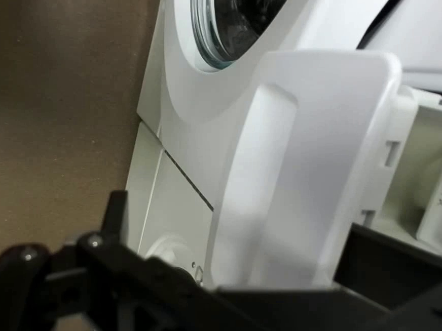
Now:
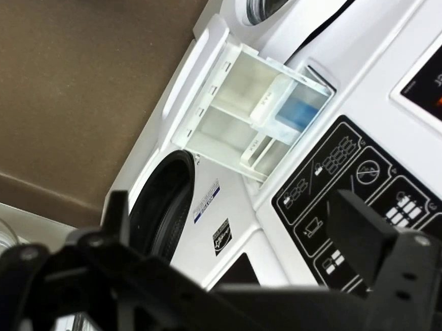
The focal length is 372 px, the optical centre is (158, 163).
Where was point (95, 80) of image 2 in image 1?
[38, 204]
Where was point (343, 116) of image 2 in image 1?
out of view
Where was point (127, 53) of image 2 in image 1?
[69, 160]
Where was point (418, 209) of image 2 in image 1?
out of view
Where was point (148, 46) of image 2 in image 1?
[91, 144]
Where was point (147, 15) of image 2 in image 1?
[80, 111]
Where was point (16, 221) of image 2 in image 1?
out of view
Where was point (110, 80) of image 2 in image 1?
[57, 198]
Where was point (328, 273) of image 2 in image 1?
out of view
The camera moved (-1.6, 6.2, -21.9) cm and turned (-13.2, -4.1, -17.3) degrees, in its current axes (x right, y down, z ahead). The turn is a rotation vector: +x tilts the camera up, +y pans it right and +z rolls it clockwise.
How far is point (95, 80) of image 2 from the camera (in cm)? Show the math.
Match in image 1: (38, 204)
Lens distortion: small
Without the rotation = (38, 204) rotated by (13.2, 4.1, 17.3) degrees = (71, 86)
Shift in x = 71 - 95 = -24 px
Pixels from centre = 71 - 158 = -87 px
Depth = (focal length * move right - pixels from centre * move ahead) / shift = (372 * (-1.6) - (-87) * (-21.9)) / (-24) = (-595.2 - 1905.3) / (-24) = -2500.5 / (-24) = 104.2 cm
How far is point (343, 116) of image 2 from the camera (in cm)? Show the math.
Match in image 1: out of view, so can't triangulate
Depth by eye: about 33.4 cm
